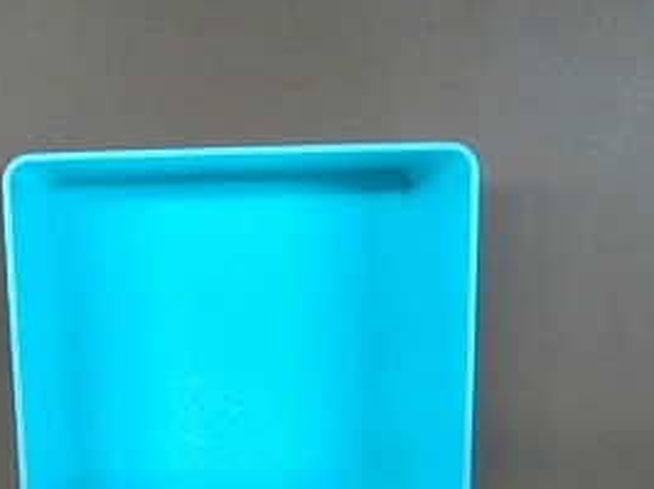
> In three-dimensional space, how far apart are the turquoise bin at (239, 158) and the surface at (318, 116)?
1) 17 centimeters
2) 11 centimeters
2
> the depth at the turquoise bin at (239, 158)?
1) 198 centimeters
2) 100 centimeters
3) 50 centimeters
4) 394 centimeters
3
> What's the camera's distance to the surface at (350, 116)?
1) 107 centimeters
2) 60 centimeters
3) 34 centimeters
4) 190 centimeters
2
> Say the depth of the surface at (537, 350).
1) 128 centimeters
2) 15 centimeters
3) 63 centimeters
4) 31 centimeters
3
